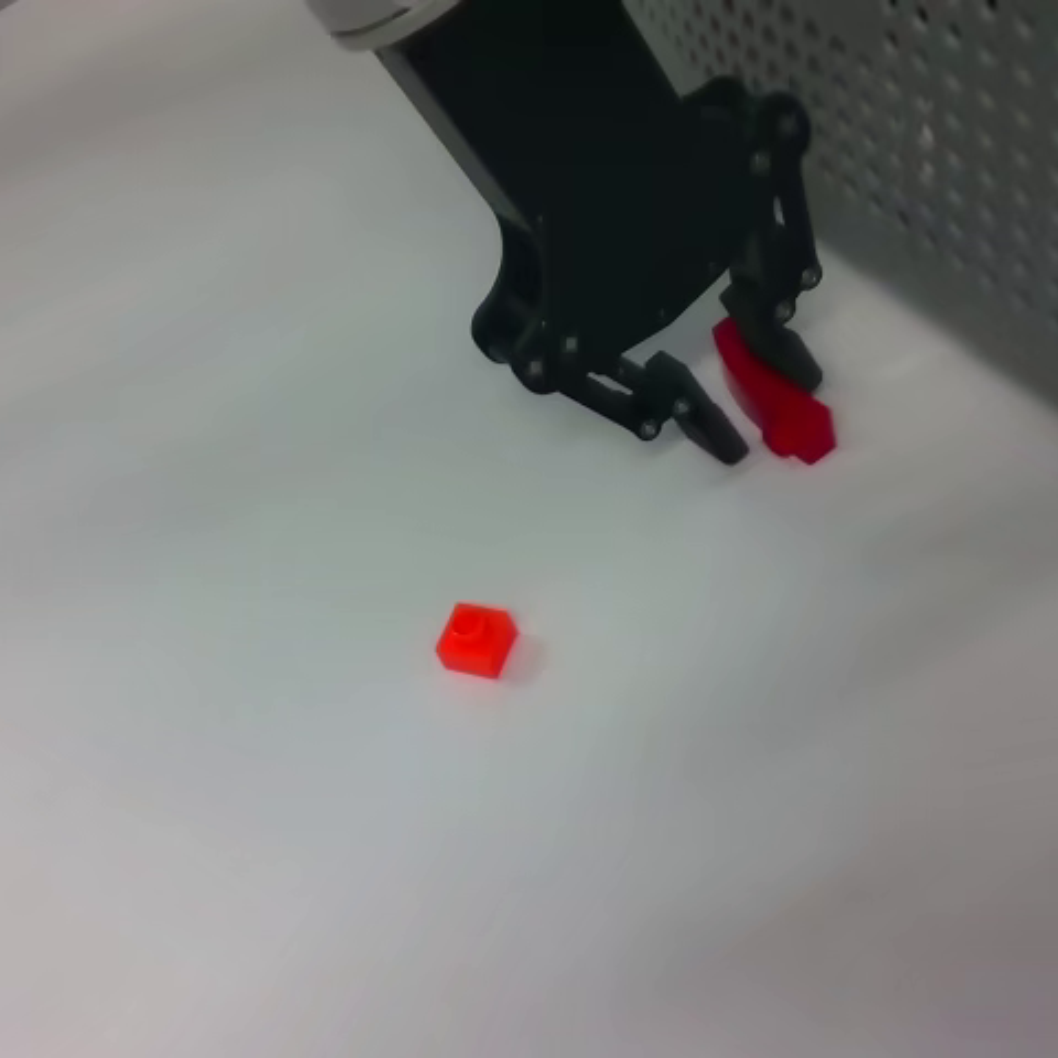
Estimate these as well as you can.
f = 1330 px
The true width of the small red block located at (481, 633) is 1.8 centimeters.
From the lens, the small red block located at (481, 633) is about 34.3 centimeters away.
